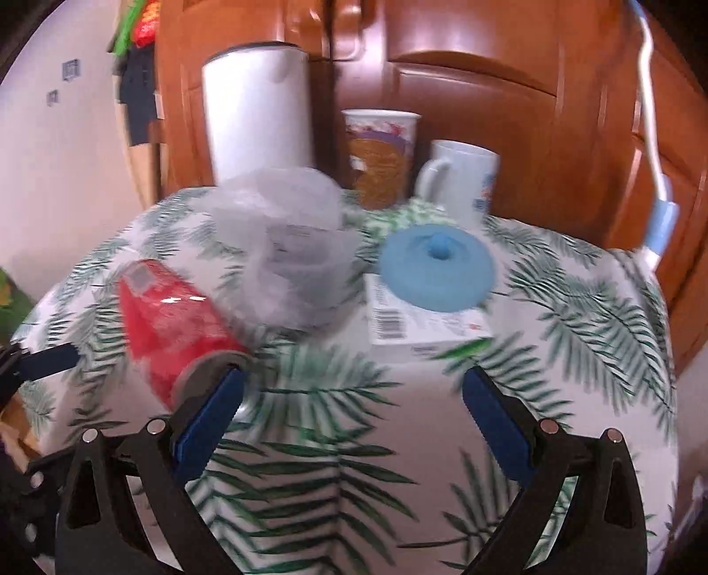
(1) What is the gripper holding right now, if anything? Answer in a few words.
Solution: Nothing, it's open and empty.
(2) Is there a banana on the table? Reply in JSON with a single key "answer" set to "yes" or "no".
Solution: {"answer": "no"}
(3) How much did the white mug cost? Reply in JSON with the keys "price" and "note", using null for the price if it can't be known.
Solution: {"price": null, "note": "The photo doesn't show what the mug cost, so I can't tell."}
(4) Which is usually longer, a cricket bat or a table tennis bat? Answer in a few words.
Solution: A cricket bat.
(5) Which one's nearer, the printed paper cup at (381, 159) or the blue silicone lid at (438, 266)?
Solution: the blue silicone lid
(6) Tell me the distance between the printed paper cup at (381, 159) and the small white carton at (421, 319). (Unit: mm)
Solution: 199 mm
